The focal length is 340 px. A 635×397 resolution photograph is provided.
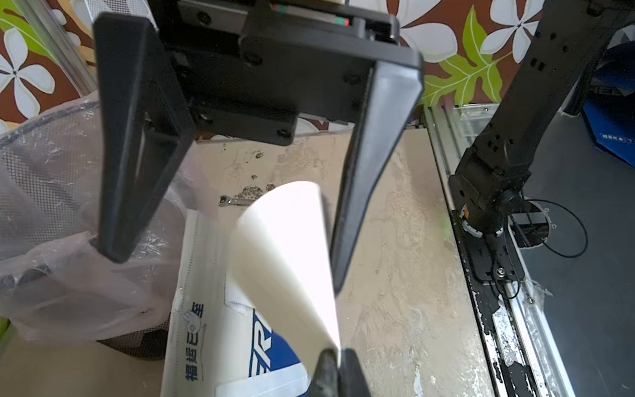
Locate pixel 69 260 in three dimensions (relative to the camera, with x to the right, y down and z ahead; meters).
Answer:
(-0.198, 0.046, 0.287)

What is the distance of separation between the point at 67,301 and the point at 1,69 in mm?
514

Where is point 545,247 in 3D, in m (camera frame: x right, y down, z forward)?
(0.358, 0.071, 0.513)

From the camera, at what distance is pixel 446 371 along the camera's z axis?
1.439 ft

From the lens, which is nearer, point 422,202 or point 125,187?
point 125,187

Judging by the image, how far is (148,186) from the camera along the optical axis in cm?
13.9

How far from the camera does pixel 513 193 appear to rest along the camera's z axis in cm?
44.4

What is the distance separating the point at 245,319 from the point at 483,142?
360 millimetres

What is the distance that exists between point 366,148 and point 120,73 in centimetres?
8.7

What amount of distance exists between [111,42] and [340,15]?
0.269ft

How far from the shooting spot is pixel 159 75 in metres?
0.130

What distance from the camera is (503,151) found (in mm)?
418

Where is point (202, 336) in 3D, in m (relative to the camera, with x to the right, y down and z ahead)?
(-0.082, 0.092, 0.254)

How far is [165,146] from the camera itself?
154 mm

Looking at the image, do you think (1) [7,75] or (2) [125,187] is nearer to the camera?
(2) [125,187]

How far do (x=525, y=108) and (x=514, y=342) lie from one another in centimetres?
28.7

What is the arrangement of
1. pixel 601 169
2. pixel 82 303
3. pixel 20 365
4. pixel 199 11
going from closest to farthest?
pixel 199 11
pixel 82 303
pixel 20 365
pixel 601 169

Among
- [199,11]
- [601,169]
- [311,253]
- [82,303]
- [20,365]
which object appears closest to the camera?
[311,253]

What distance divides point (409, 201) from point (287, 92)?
19.57 inches

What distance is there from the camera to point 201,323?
0.257 meters

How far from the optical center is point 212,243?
29.7 cm

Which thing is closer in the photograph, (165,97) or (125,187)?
(125,187)

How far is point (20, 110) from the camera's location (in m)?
0.625
